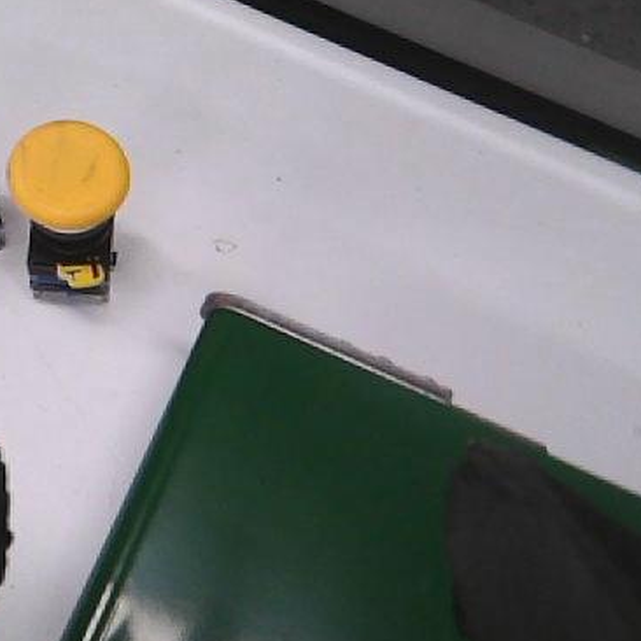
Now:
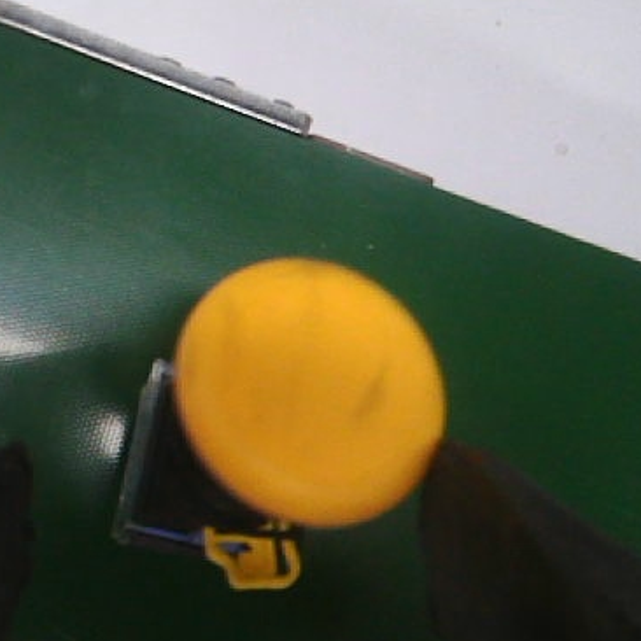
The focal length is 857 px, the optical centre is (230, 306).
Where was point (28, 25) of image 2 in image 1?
[253, 314]
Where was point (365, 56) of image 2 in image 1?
[475, 344]
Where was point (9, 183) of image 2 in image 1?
[234, 425]
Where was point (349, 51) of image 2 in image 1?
[462, 339]
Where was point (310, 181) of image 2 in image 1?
[453, 440]
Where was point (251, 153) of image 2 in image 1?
[409, 416]
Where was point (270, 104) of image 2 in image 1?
[423, 379]
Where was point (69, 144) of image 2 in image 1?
[277, 400]
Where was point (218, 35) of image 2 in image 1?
[360, 321]
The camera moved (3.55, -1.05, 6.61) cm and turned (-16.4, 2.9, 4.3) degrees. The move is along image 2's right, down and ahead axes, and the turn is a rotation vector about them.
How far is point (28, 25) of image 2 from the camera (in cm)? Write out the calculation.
Match in image 1: (253, 314)
Lens distortion: small
Without the rotation = (253, 314) rotated by (16.4, -2.9, -4.3) degrees = (200, 62)
Disparity in x = 200 - 28 = 172 px
Pixels from centre = 200 - 230 = -30 px
Depth = (focal length * move right - pixels from centre * move ahead) / disparity = (857 * 3.55 - (-30) * 6.61) / 172 = (3042.35 - (-198.3)) / 172 = 3240.65 / 172 = 18.8 cm
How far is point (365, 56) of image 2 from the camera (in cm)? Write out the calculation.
Match in image 1: (475, 344)
Lens distortion: small
Without the rotation = (475, 344) rotated by (16.4, -2.9, -4.3) degrees = (428, 78)
Disparity in x = 428 - 365 = 63 px
Pixels from centre = 428 - 230 = 198 px
Depth = (focal length * move right - pixels from centre * move ahead) / disparity = (857 * 3.55 - 198 * 6.61) / 63 = (3042.35 - 1308.78) / 63 = 1733.57 / 63 = 27.5 cm
